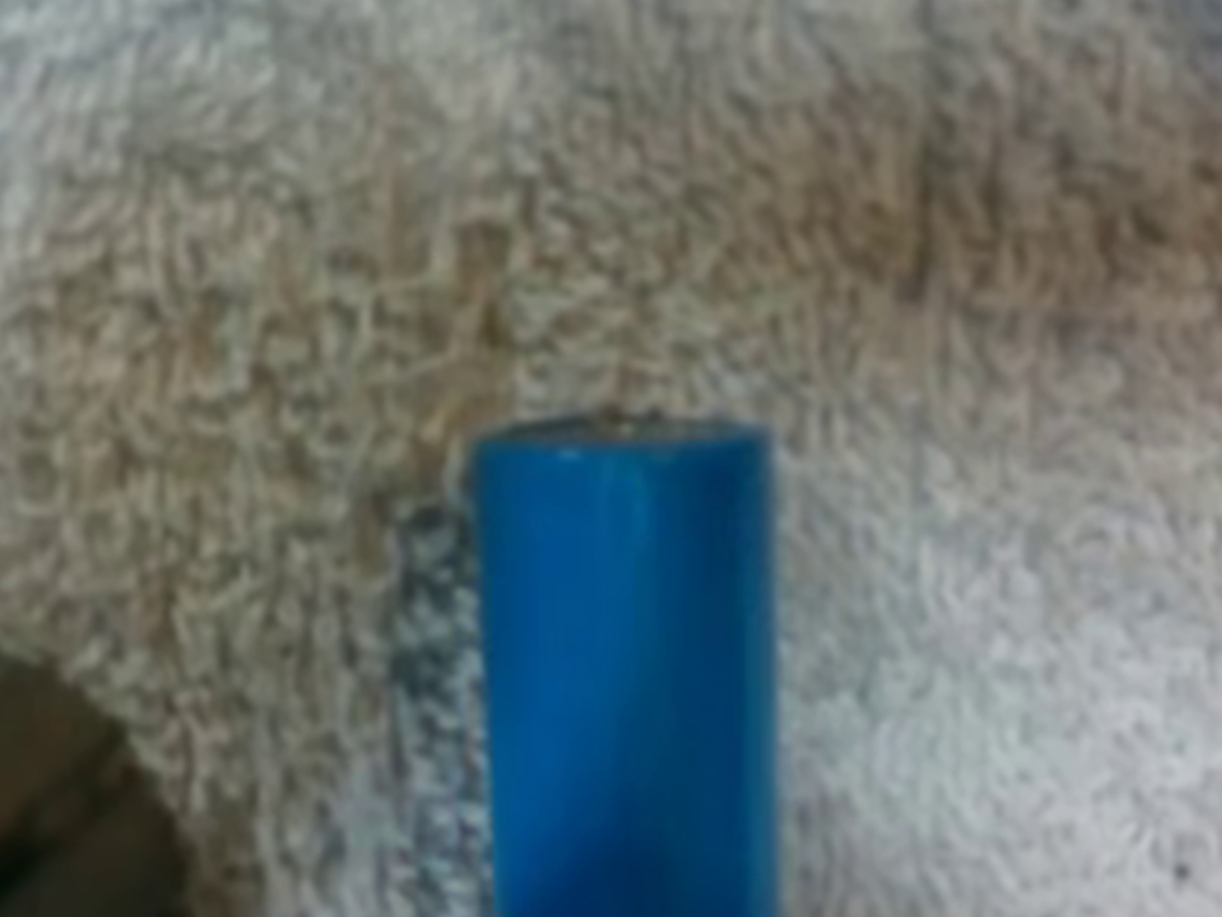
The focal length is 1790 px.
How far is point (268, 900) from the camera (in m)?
0.118
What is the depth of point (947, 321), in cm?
11.1
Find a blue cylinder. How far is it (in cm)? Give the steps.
Position in the image: (630, 554)
Edge pixels: (495, 856), (774, 851)
Apparent size = √((774 - 495)² + (856 - 851)²) = 279 px
Physical size ≈ 1.4 cm
Depth = focal length × physical size / apparent size = 1790 × 1.4 / 279 = 9.0 cm
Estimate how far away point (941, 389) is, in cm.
11.2
